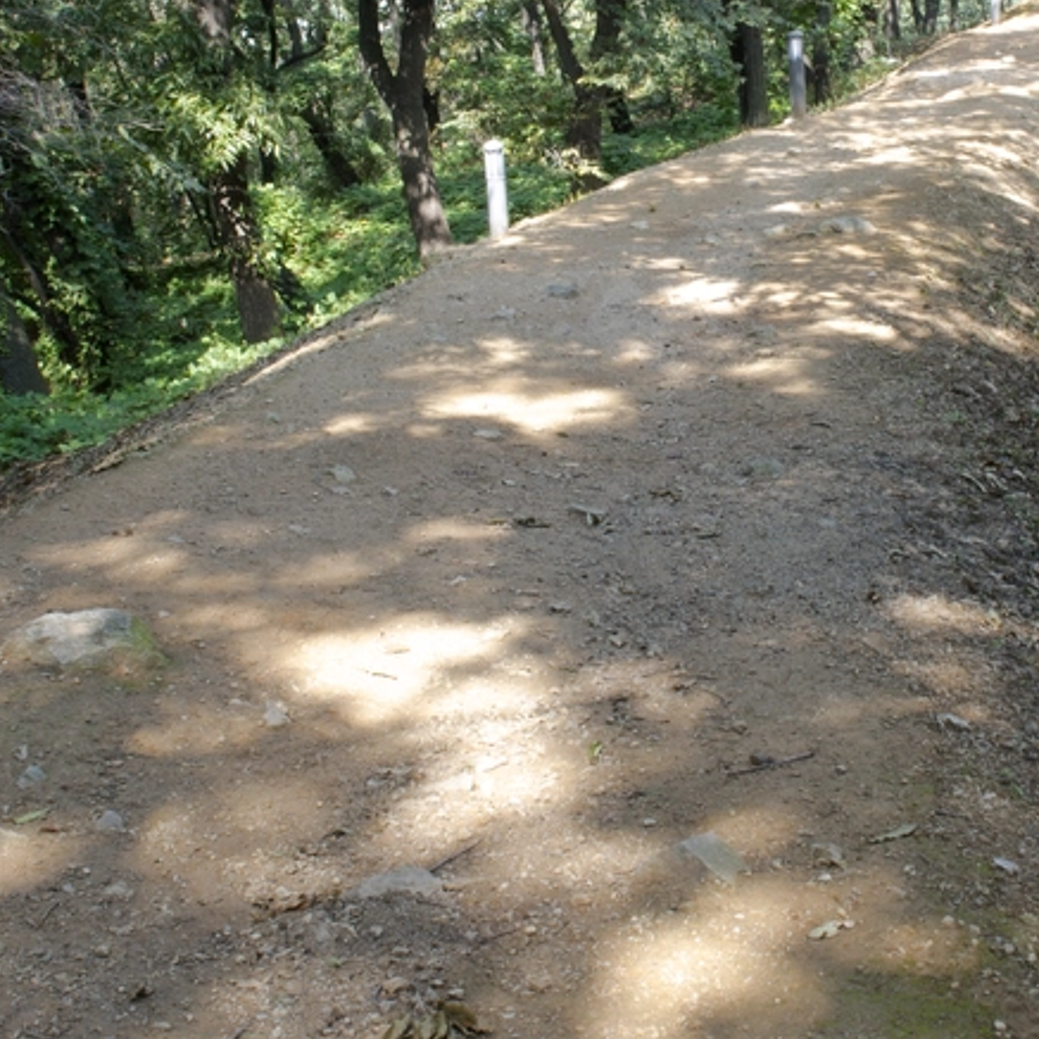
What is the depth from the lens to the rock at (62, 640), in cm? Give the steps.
Edges: (4, 645), (135, 631)
True span parallel to the image plane ≈ 38.6 cm
Apparent span = √((135 - 4)² + (645 - 631)²) = 132 px
Focal length ≈ 1900 px
Distance from the camera = focal length × true span / apparent span = 1900 × 38.6 / 132 = 555.6 cm
